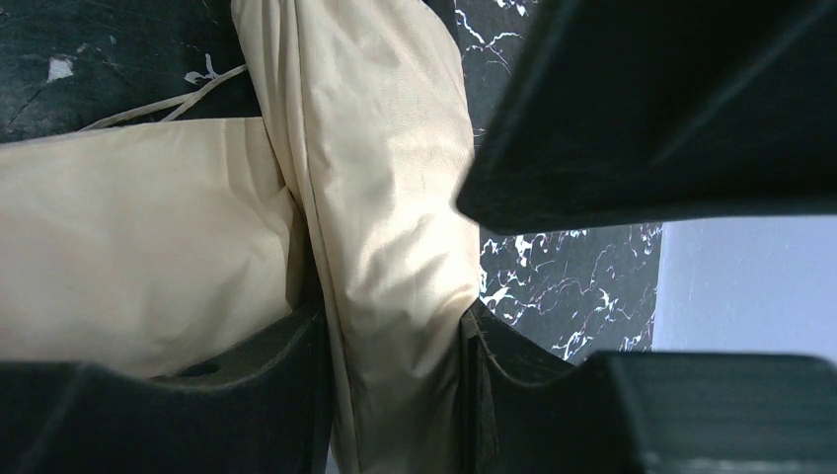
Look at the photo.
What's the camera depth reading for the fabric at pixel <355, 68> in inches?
4.0 inches
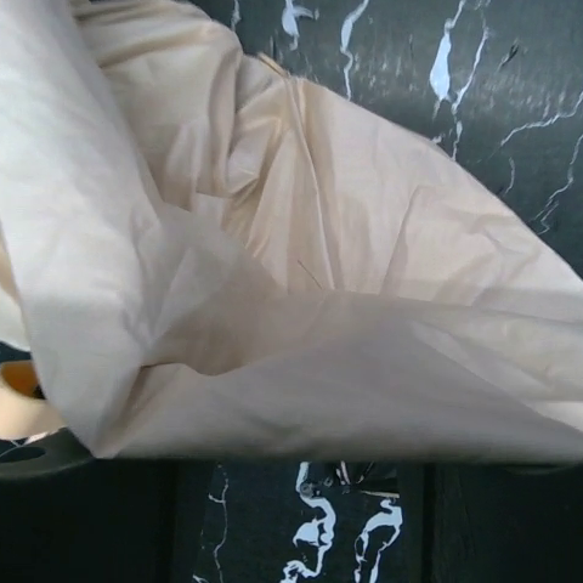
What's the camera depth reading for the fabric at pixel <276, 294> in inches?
8.9 inches
